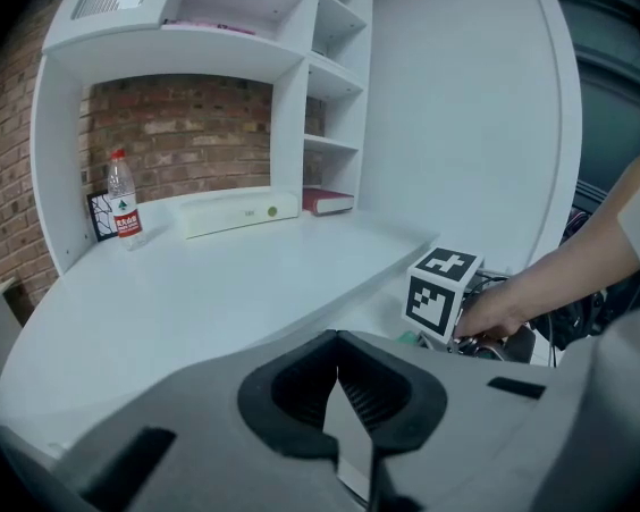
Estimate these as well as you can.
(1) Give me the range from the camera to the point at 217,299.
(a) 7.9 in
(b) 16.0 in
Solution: a
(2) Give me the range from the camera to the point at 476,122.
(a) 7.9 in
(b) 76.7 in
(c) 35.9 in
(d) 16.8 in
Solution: d
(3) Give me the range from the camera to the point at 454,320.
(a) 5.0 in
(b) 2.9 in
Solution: a
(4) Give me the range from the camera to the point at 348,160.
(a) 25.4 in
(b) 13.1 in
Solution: a
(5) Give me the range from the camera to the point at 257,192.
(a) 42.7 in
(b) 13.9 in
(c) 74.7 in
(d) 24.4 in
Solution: d
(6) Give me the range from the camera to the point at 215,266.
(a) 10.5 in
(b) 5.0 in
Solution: a
